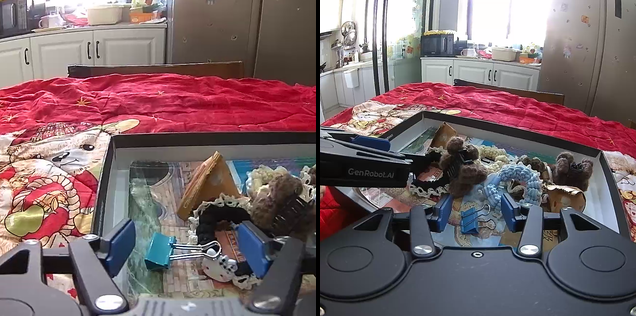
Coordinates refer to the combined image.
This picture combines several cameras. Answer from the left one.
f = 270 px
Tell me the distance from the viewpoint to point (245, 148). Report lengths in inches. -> 10.6
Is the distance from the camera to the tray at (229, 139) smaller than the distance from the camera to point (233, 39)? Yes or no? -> Yes
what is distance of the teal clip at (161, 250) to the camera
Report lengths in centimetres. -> 17.0
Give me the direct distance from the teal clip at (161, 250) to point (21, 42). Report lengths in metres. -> 1.830
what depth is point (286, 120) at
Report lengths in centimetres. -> 37.9
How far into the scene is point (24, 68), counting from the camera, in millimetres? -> 1615
